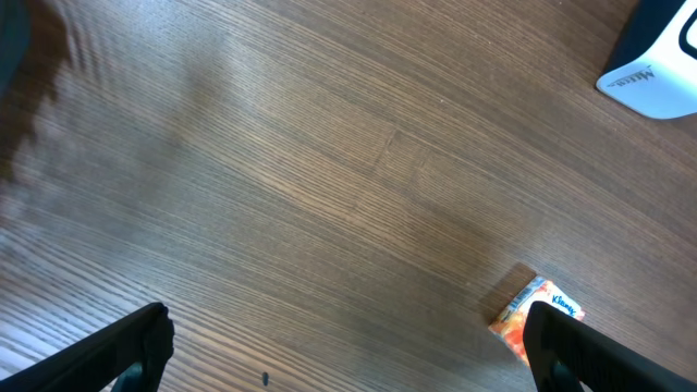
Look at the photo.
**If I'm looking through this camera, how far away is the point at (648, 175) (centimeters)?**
35.7 cm

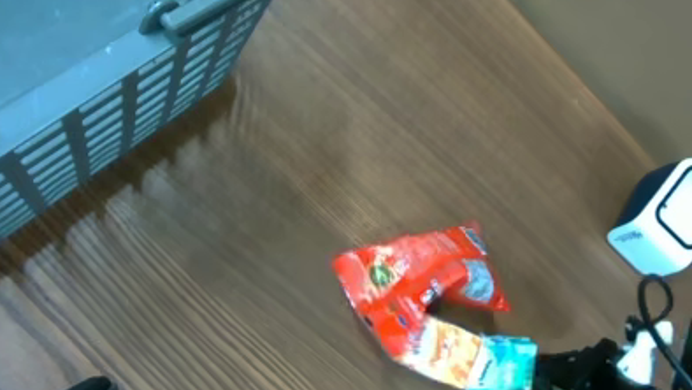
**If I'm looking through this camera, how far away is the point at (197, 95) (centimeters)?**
50.4 cm

